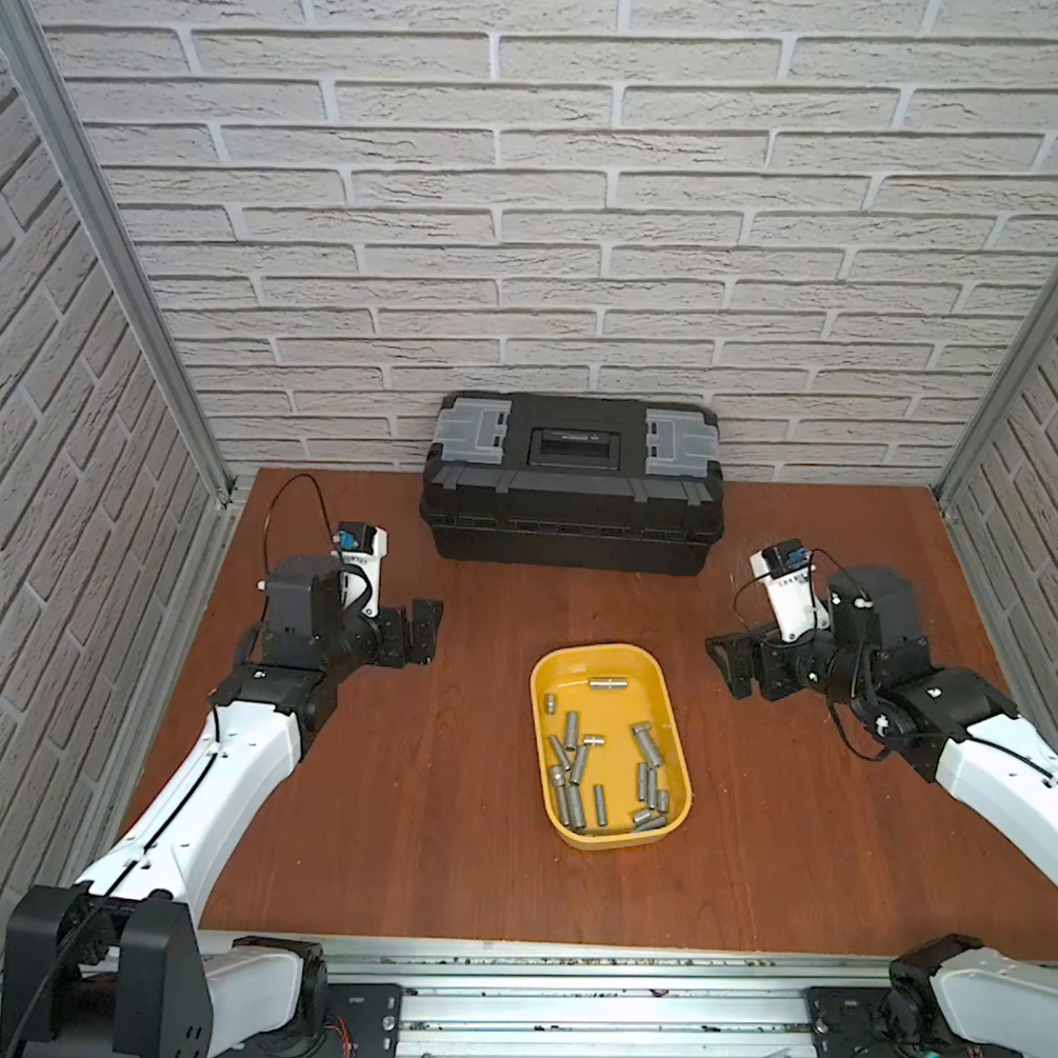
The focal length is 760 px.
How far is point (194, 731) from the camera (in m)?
0.961
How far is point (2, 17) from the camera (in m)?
0.742
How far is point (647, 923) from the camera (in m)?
0.822
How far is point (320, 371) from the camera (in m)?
1.112
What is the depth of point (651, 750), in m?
0.934
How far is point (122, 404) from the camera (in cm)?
99.1
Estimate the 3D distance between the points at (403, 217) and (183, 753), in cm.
71.6
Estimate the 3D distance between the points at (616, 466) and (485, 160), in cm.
39.6
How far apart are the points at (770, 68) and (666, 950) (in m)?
0.944
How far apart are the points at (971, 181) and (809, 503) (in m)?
0.486
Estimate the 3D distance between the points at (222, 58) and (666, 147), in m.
0.485
